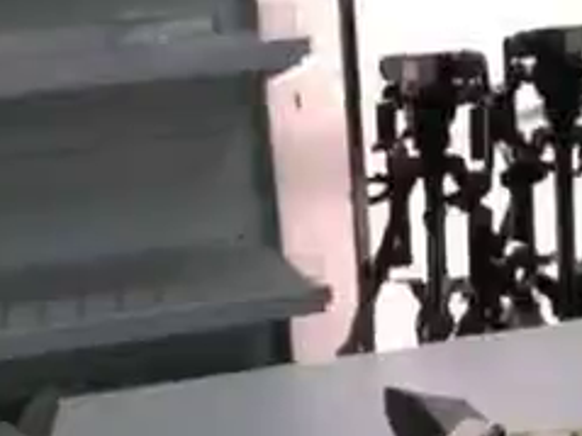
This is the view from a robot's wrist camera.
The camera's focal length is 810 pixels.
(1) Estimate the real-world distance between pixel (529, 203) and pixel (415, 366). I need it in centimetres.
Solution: 78.0 centimetres
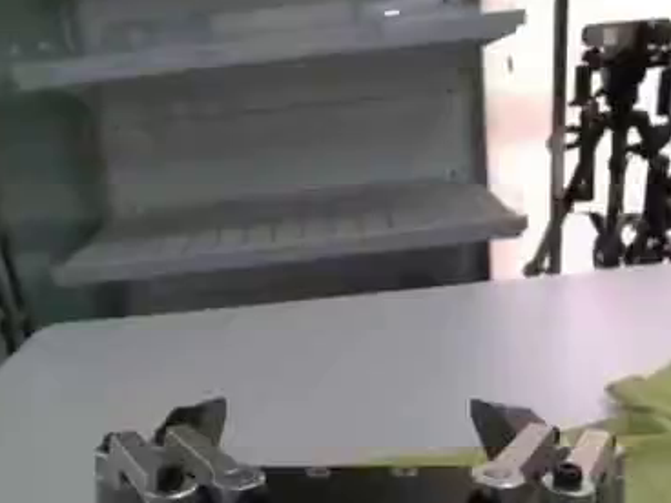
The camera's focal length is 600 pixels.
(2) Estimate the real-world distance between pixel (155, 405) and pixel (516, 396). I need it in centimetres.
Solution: 30.1 centimetres
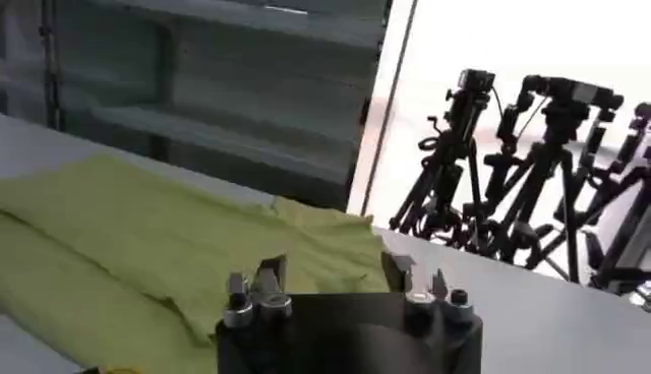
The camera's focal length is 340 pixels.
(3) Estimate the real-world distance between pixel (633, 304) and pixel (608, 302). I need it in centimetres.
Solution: 3.6 centimetres
